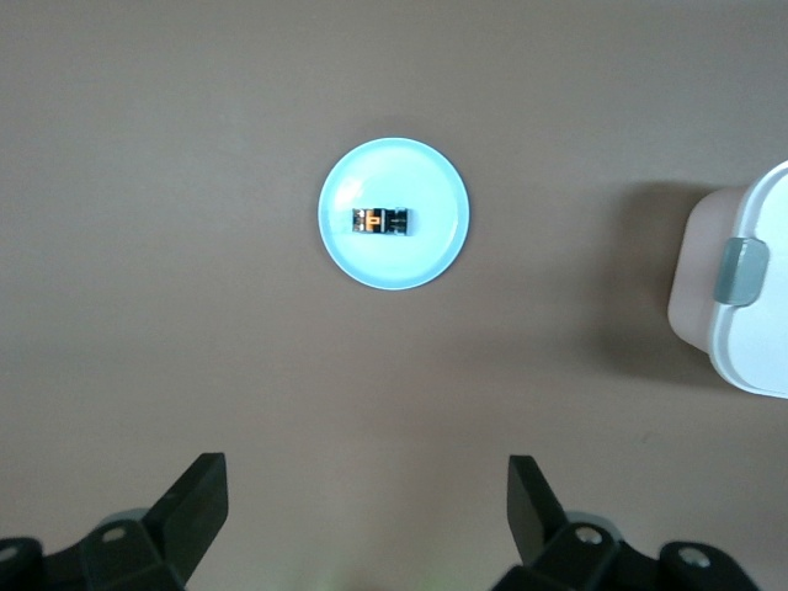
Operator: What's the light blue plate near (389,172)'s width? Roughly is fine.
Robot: 19 centimeters
